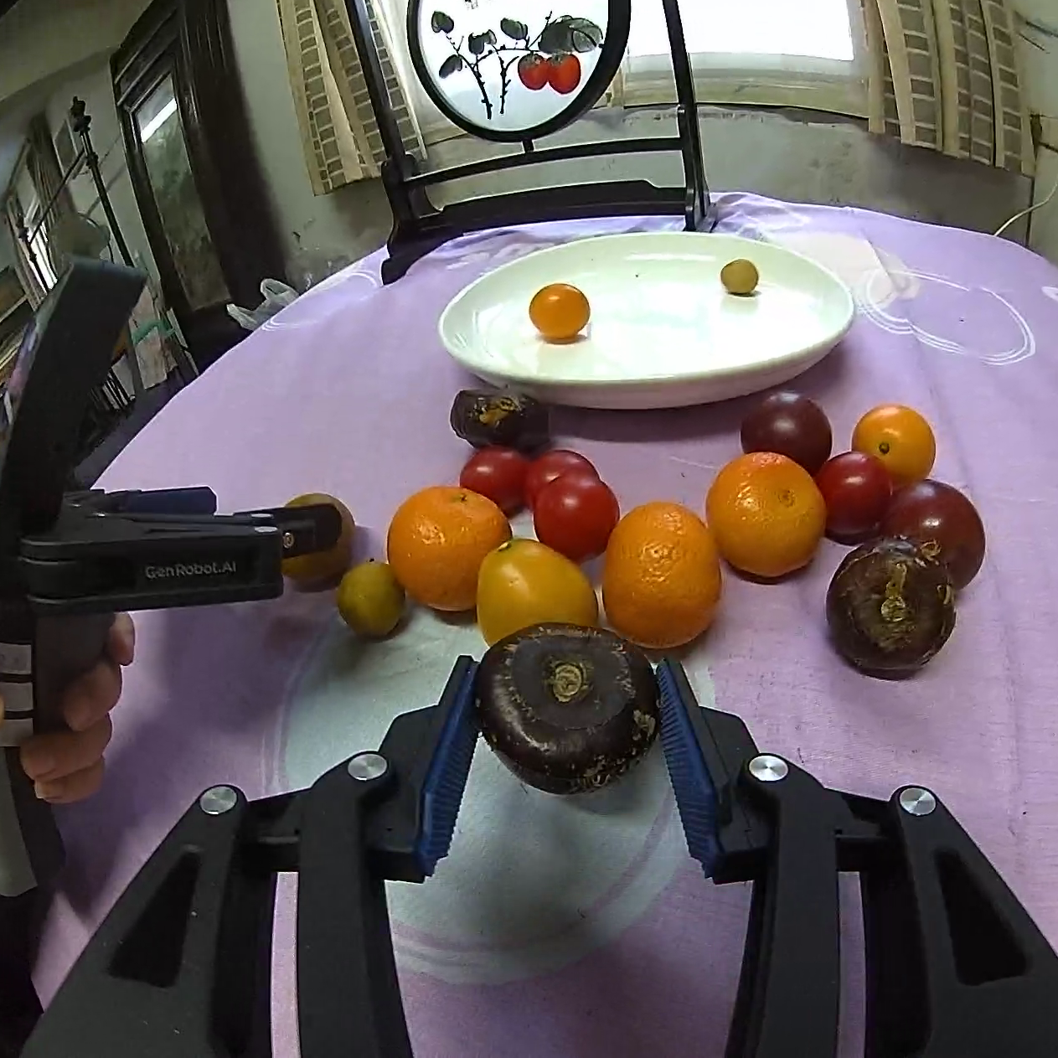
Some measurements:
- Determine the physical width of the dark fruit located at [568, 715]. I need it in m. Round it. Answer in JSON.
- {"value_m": 0.04}
